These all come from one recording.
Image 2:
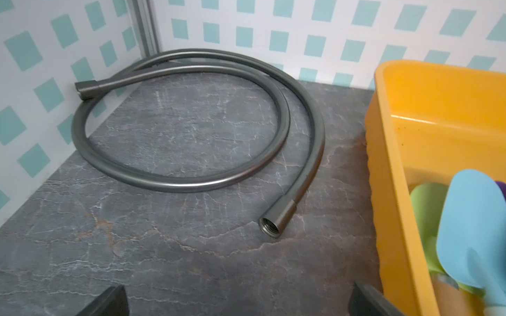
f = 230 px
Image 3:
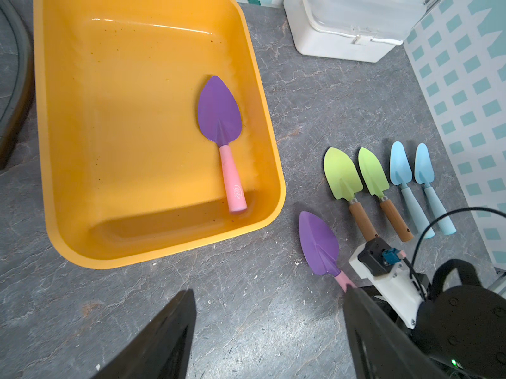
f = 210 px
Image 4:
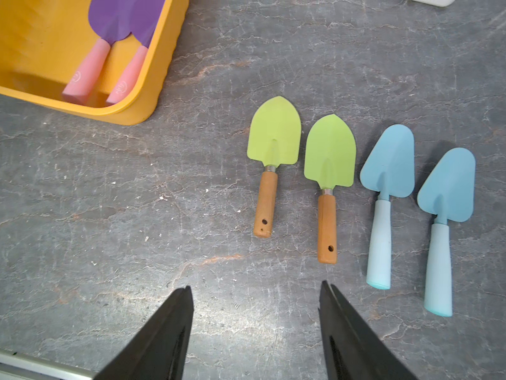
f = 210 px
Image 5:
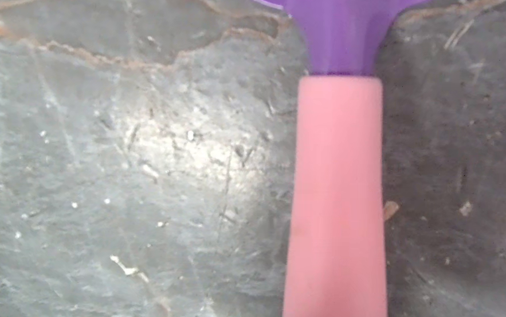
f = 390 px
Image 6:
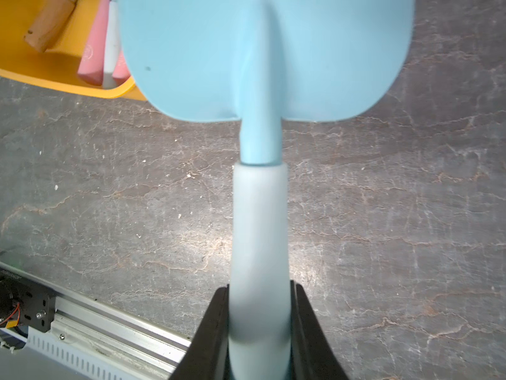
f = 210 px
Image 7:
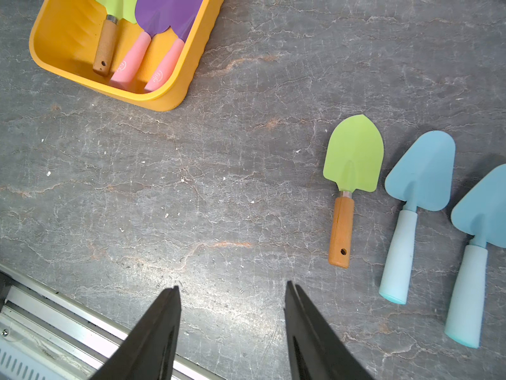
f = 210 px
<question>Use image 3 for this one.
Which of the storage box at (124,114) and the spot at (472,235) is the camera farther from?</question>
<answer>the spot at (472,235)</answer>
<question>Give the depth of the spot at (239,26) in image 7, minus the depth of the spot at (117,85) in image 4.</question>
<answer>2.3 inches</answer>
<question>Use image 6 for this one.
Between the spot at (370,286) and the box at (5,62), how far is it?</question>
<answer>approx. 20.6 inches</answer>
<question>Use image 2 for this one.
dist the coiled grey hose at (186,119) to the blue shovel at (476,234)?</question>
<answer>approx. 12.0 inches</answer>
